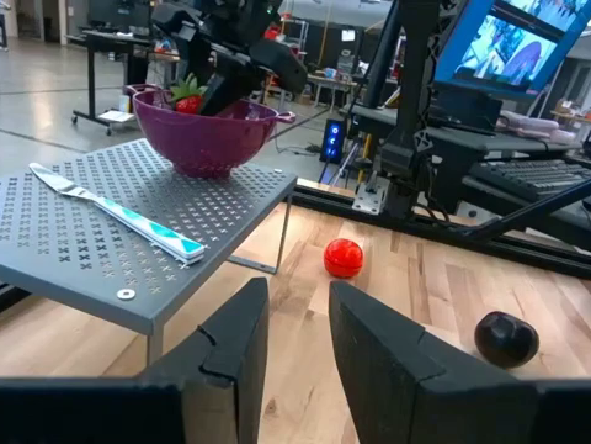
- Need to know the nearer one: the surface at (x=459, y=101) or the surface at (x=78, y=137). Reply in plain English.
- Between the surface at (x=459, y=101) and the surface at (x=78, y=137), the one that comes first in depth is the surface at (x=459, y=101).
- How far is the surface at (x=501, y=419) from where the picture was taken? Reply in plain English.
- The surface at (x=501, y=419) is at a depth of 43 millimetres.
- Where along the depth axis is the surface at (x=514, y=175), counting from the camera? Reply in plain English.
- The distance from the camera to the surface at (x=514, y=175) is 979 millimetres.
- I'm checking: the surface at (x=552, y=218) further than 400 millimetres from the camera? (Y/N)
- Y
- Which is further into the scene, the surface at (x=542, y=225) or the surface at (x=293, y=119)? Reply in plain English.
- Given the surface at (x=542, y=225) and the surface at (x=293, y=119), the farther one from the lens is the surface at (x=542, y=225).
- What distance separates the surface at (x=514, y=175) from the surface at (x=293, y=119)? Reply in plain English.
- The segment joining the surface at (x=514, y=175) and the surface at (x=293, y=119) has a length of 744 millimetres.
